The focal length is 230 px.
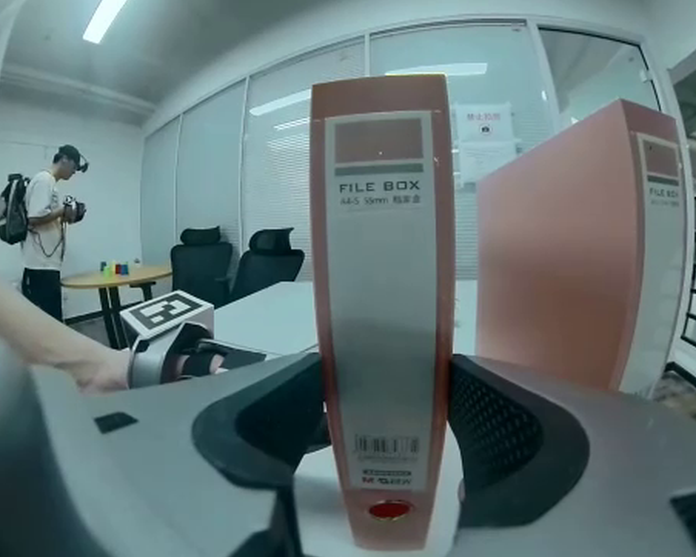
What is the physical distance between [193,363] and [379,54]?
1.817 meters

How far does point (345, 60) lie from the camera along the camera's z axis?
1.195 m

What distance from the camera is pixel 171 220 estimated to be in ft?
7.420

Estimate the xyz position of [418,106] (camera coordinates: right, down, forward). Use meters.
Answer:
(0.024, -0.062, 0.067)

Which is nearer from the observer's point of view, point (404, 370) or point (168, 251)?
point (404, 370)

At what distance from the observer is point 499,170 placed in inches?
7.78

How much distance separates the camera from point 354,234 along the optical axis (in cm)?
8.3

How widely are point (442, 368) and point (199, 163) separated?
2624 millimetres

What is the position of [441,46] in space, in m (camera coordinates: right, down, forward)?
(0.537, -1.430, 0.937)

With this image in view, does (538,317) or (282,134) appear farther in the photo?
(282,134)

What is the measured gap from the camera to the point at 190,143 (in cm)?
196.5

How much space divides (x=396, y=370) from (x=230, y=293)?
162.4 cm

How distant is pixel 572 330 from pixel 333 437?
0.157 m

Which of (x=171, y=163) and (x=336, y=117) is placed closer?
(x=336, y=117)

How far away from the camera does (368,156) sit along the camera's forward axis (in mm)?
75

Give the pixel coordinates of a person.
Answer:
[50, 233]

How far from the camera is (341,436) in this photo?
0.347 ft

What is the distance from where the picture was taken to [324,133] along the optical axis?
0.076 metres
